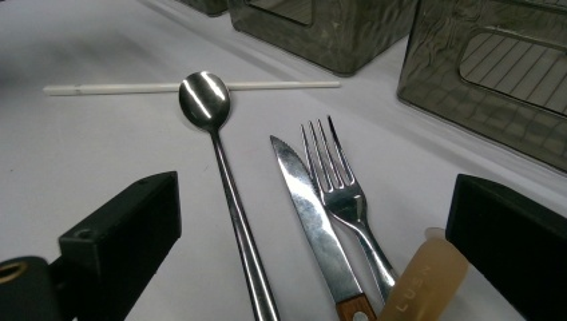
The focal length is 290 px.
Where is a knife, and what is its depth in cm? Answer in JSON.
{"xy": [353, 306], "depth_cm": 11.6}
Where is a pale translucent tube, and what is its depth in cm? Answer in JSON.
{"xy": [112, 88], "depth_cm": 24.6}
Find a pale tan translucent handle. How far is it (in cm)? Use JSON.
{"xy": [428, 284], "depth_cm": 10.4}
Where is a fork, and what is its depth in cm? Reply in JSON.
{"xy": [341, 194], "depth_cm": 15.6}
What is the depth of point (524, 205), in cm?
6.7
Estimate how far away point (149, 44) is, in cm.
29.5
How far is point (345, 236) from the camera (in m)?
0.142
